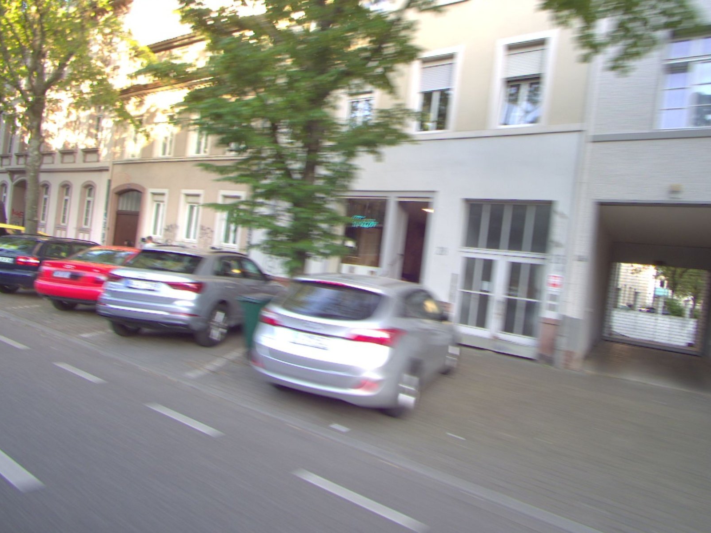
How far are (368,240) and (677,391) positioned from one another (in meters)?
10.4

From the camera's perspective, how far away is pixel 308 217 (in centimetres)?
658

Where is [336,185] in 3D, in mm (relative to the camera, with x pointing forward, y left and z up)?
(6486, 262, 1132)

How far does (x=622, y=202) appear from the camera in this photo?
8.70 metres

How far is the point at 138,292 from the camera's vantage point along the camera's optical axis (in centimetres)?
690

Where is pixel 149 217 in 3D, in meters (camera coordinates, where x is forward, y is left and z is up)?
(18.37, 8.24, 1.89)

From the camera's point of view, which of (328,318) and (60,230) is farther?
(60,230)

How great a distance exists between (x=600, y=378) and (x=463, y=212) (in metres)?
4.75

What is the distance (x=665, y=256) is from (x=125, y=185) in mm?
20794

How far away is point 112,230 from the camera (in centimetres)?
1991

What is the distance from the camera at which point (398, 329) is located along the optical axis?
15.1 feet

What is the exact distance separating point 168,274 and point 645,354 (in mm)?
12297

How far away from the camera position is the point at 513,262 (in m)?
10.00

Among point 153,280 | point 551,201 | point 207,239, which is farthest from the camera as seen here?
point 207,239

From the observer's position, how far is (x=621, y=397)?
6841 mm

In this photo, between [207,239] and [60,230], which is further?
[60,230]

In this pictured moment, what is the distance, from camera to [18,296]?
1105cm

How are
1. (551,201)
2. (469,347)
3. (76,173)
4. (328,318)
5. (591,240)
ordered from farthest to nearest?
(76,173) → (469,347) → (551,201) → (591,240) → (328,318)

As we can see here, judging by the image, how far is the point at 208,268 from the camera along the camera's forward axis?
747 centimetres

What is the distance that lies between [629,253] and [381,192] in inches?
350

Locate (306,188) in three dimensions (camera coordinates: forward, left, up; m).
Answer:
(7.23, 0.78, 1.21)

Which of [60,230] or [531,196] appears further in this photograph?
[60,230]

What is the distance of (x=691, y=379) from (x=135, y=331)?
36.9 feet
